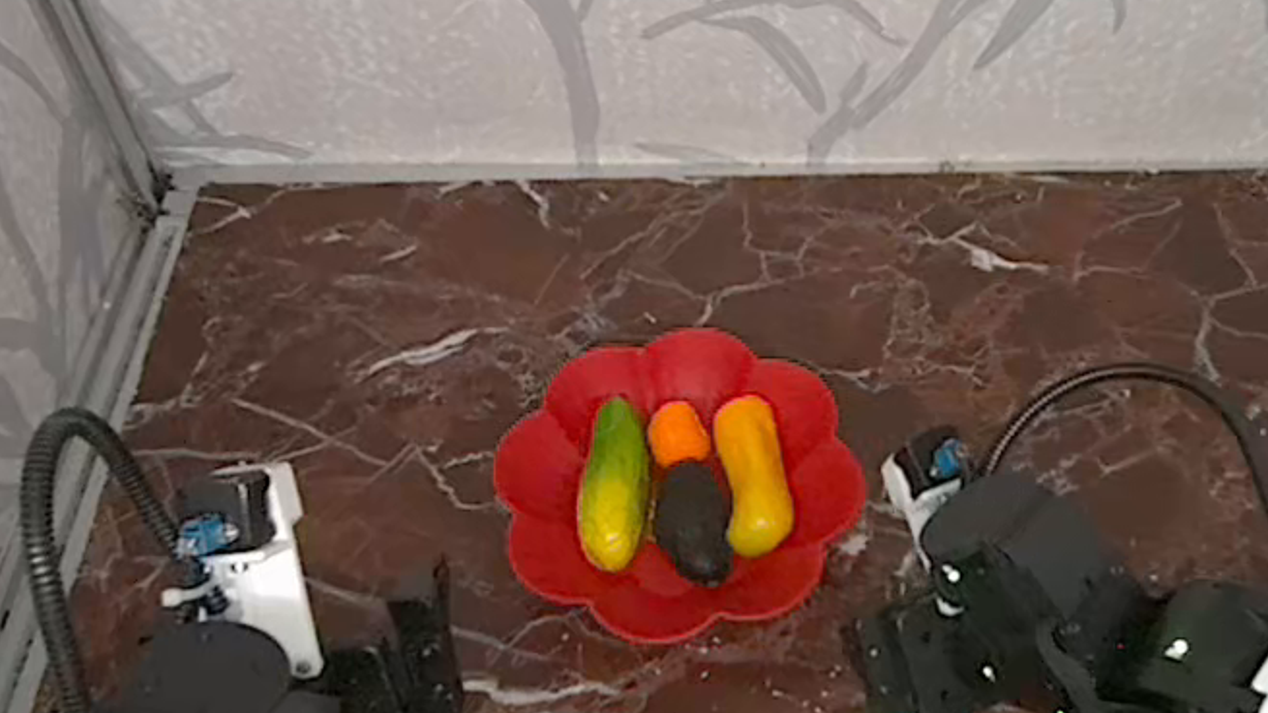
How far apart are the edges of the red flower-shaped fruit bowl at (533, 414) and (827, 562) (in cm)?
23.7
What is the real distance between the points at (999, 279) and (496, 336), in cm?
41.0
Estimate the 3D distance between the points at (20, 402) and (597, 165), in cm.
49.9
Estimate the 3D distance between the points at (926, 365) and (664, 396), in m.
0.209
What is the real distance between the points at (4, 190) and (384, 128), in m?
0.302
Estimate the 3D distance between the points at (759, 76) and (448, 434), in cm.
39.7
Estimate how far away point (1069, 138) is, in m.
1.262
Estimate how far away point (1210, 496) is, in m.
1.039
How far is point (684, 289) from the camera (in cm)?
115.6
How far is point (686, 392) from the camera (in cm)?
106.4
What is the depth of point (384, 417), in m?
1.081
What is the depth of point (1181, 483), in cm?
104.6
